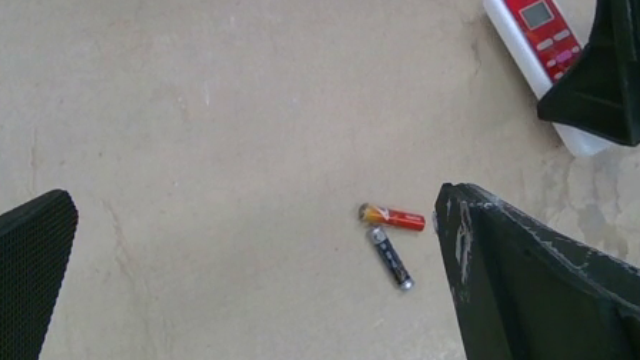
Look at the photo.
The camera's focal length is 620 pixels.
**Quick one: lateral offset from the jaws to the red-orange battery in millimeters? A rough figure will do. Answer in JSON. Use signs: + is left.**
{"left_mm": -59}

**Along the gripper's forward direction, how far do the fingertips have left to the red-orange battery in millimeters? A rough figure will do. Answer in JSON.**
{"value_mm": 119}

